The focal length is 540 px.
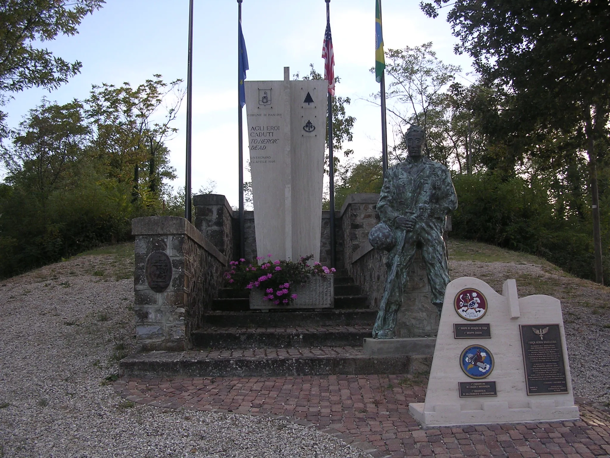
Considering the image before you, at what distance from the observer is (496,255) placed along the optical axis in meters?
14.1

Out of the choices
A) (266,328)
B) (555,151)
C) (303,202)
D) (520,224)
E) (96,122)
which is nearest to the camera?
(266,328)

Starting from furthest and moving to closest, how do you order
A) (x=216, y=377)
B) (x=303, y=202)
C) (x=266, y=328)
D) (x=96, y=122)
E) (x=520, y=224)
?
(x=96, y=122) → (x=520, y=224) → (x=303, y=202) → (x=266, y=328) → (x=216, y=377)

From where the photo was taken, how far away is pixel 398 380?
4941 millimetres

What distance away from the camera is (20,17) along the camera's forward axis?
975 centimetres

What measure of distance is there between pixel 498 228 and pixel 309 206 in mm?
9928

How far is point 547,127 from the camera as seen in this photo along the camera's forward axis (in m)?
9.17

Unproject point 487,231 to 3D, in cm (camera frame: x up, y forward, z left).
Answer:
(-9, 1638, -552)

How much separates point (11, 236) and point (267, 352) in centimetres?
1326

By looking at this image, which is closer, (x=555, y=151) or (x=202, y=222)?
(x=202, y=222)

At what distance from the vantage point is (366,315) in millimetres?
6828

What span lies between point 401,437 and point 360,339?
8.13 feet

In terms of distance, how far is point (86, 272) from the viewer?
11711 millimetres

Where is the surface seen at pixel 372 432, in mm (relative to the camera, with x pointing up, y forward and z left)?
(-1415, 3766, -468)

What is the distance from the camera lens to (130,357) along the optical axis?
533 centimetres

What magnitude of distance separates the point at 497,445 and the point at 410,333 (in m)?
2.16

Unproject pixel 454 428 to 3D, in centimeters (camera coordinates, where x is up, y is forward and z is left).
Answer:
(-137, 371, -103)

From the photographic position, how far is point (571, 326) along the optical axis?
7266mm

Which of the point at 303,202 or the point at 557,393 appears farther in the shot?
the point at 303,202

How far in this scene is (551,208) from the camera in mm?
16969

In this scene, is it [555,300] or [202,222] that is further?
[202,222]

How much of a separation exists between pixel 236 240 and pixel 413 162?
514 centimetres

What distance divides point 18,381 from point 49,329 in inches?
87.7
